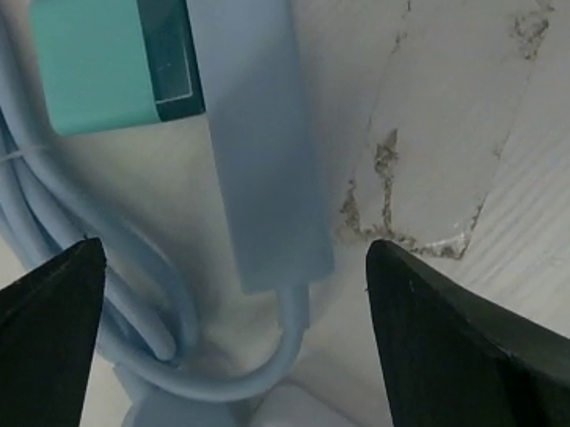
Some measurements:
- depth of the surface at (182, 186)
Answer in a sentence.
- The estimated depth of the surface at (182, 186) from the camera is 21.2 cm.
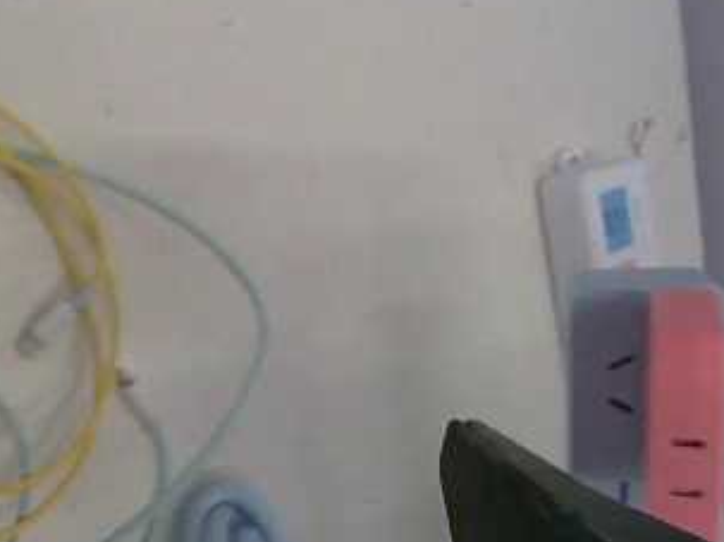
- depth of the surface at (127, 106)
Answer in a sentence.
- The estimated depth of the surface at (127, 106) from the camera is 32.9 cm.
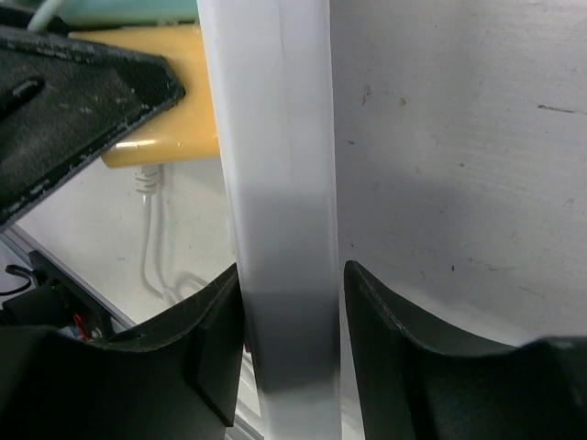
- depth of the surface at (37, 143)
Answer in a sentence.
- The estimated depth of the surface at (37, 143) from the camera is 10.1 cm.
